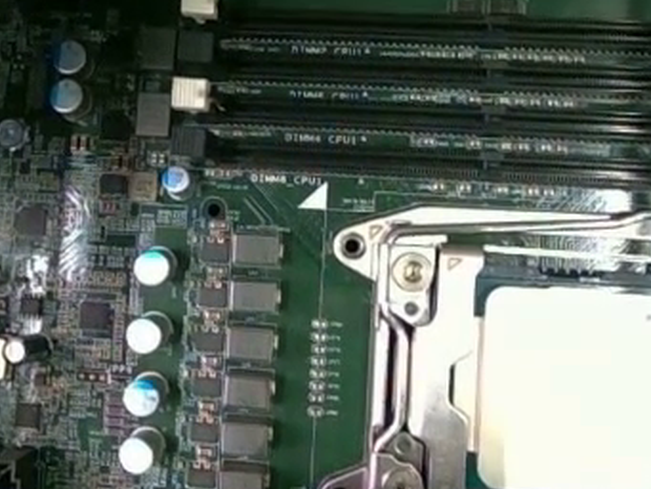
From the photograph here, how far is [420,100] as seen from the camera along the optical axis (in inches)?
6.84

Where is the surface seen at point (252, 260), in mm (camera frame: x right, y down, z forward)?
(-17, 4, 172)

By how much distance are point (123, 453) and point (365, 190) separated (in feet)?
0.261

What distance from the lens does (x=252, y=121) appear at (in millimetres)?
173

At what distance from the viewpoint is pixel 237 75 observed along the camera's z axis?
0.565 ft

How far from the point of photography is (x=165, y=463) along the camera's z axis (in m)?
0.174

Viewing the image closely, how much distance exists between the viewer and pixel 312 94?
0.173 metres

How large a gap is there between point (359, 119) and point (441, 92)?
19mm

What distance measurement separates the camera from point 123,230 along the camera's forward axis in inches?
6.86

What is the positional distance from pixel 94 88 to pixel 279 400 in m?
0.084

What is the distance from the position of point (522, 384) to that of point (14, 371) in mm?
114

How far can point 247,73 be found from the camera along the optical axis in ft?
0.566

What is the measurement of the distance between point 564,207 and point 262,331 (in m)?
0.072

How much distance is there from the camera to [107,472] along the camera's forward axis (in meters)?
0.174

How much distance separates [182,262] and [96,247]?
21 millimetres

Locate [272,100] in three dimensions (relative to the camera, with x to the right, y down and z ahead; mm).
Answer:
(-12, -33, 173)

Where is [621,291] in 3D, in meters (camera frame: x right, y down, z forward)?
(0.062, 0.010, 0.168)

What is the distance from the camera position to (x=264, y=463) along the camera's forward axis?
173mm
